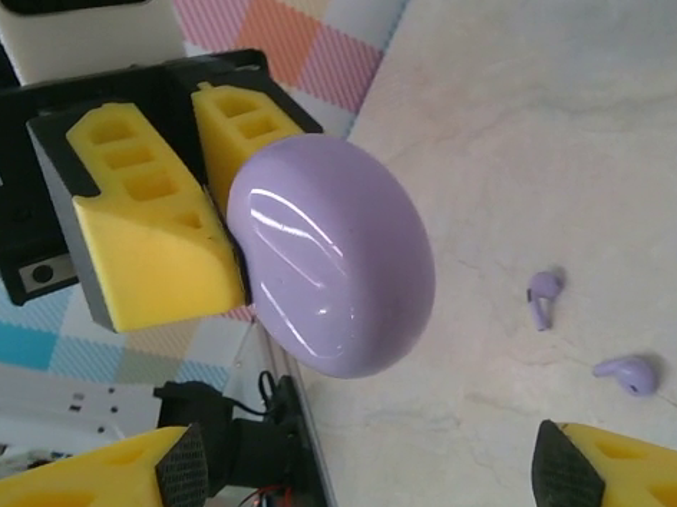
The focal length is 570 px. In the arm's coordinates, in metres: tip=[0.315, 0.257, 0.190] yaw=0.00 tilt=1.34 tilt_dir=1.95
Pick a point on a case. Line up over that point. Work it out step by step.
Case: at (332, 257)
Where the gripper would land: right of the picture
Gap right in the picture ≈ 0.011 m (measured in the arm's xy plane; from this camera angle, the point appears left of the landing spot)
Gap up in the picture ≈ 0.028 m
Picture right, in the arm's axes = (cos(yaw), sin(yaw)) = (cos(0.00), sin(0.00)) = (1.000, 0.000)
Picture up, in the arm's axes = (-sin(yaw), cos(yaw)) = (0.000, 1.000)
Move = gap right × picture right + gap up × picture up = 0.011 × (1.000, 0.000) + 0.028 × (0.000, 1.000) = (0.011, 0.028) m
Target = tip + move = (0.315, 0.257) + (0.011, 0.028) = (0.326, 0.285) m
Length of the move = √(0.011² + 0.028²) = 0.030 m
Lined up to begin with (within 0.02 m)? 0.030 ≥ 0.02, so no
